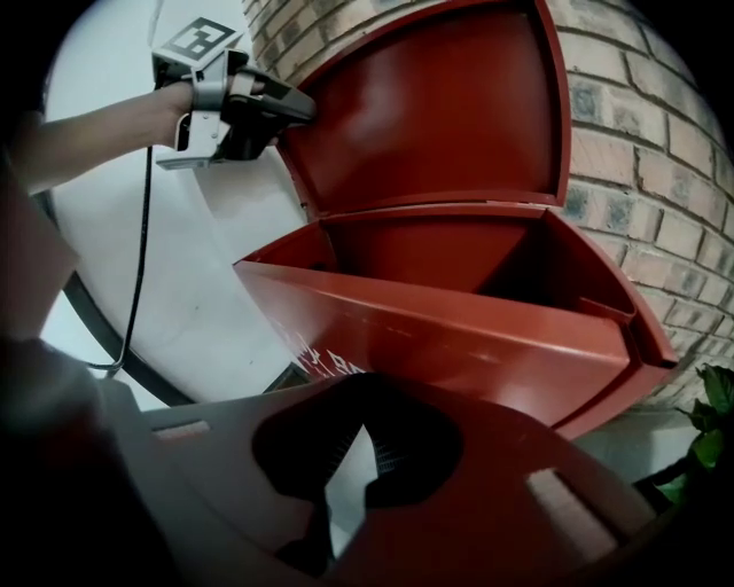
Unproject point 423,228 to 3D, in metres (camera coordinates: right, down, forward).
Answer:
(0.073, -0.080, 0.210)

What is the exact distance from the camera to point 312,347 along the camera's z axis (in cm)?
15.5

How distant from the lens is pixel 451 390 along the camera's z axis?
79 mm

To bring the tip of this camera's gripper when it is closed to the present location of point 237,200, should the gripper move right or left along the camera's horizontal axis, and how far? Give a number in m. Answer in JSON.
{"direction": "left", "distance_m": 0.230}

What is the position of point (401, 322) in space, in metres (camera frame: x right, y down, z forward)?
(0.015, 0.014, 0.073)

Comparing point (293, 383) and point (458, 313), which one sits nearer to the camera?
point (458, 313)

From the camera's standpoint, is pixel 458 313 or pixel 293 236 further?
pixel 293 236

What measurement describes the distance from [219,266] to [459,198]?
0.509m

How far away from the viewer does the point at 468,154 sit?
0.459 ft

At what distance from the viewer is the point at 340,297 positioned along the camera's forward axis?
93mm

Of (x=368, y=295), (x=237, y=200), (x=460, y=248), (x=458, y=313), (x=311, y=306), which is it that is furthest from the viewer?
(x=237, y=200)

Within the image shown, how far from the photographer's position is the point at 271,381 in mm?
539

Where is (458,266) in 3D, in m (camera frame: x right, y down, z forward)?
(0.121, -0.032, 0.213)

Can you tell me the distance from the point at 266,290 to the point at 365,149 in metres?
0.217

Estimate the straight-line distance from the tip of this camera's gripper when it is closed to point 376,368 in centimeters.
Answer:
1.3

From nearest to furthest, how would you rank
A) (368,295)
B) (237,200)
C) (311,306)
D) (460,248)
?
1. (368,295)
2. (311,306)
3. (460,248)
4. (237,200)

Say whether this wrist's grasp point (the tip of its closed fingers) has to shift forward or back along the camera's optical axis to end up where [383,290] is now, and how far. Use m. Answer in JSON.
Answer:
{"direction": "back", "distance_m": 0.022}

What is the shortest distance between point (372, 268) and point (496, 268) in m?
0.196

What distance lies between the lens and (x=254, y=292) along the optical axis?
0.178 metres

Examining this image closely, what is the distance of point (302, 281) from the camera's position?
111 millimetres

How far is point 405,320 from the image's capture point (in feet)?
0.234

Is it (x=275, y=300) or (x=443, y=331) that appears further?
(x=275, y=300)

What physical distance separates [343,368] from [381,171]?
0.240 m

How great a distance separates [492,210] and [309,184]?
30.0 cm

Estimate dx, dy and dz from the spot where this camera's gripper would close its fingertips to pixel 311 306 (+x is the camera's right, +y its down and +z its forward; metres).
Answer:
(-0.031, -0.042, 0.006)

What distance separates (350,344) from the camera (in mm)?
110

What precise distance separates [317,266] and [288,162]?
21.7cm
